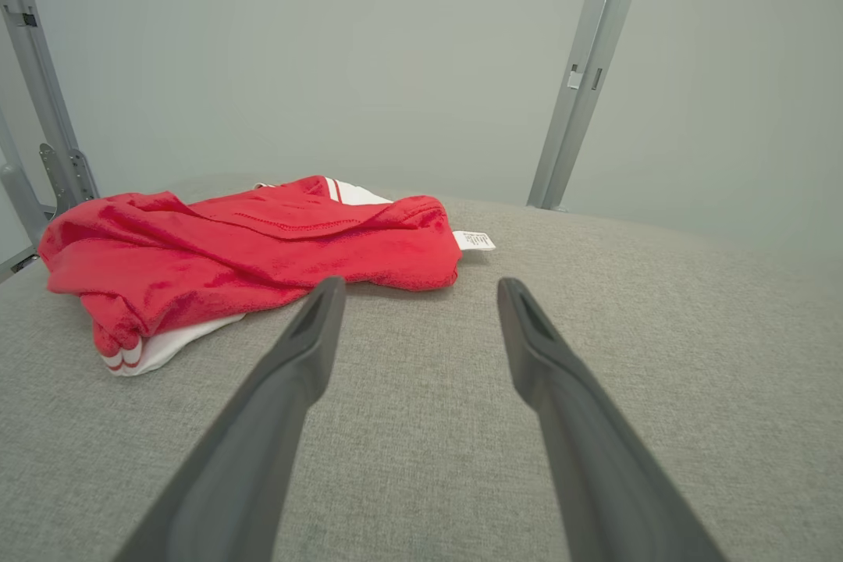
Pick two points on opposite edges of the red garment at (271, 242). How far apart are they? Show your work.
Actual span ≈ 28.0 cm
Opposite edges: (49, 289), (443, 207)
Span in the image = √((443 - 49)² + (289 - 207)²) = 402 px
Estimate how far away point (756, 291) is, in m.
0.332
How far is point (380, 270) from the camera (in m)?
0.263
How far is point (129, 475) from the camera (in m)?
0.169
